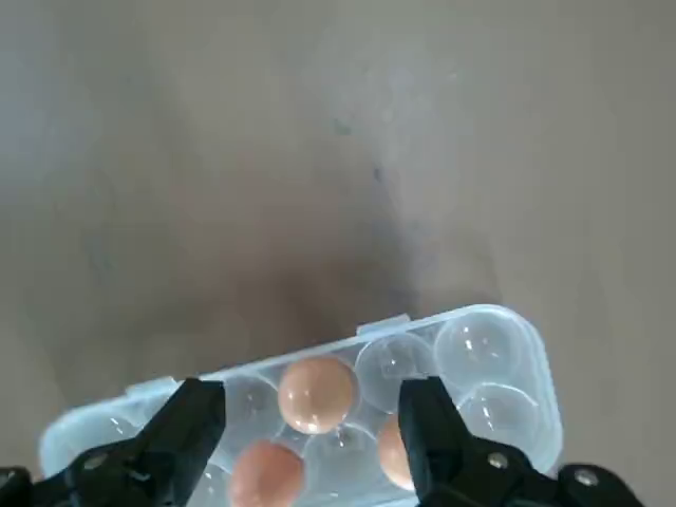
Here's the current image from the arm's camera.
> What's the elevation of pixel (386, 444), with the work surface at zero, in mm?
~39 millimetres
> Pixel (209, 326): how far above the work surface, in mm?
~0 millimetres
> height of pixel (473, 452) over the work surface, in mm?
~168 millimetres
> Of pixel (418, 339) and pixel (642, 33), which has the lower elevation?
pixel (642, 33)
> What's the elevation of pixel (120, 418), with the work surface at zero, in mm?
~20 millimetres
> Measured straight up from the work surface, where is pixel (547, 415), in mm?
~33 millimetres
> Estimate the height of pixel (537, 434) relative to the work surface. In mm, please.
~29 millimetres
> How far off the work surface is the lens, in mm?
~254 millimetres
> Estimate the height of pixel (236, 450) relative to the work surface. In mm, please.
~23 millimetres
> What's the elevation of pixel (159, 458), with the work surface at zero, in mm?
~172 millimetres
